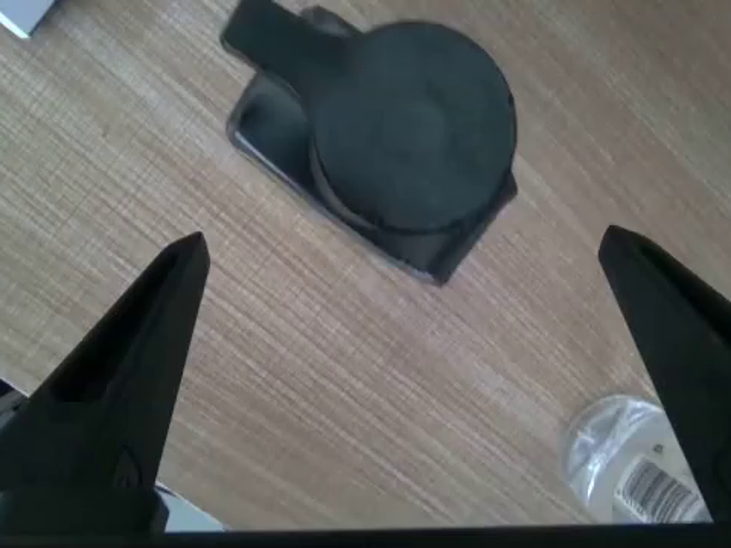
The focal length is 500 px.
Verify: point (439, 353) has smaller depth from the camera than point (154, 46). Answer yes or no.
No.
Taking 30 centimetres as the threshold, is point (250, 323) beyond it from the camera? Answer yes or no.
No.
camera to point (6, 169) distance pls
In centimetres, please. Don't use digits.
Twenty centimetres.
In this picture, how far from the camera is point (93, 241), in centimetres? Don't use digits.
Twenty-one centimetres.
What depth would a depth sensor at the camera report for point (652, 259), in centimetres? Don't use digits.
Ten centimetres.
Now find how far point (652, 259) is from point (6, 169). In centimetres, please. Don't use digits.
Twenty-three centimetres.
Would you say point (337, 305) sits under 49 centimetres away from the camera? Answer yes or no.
Yes.
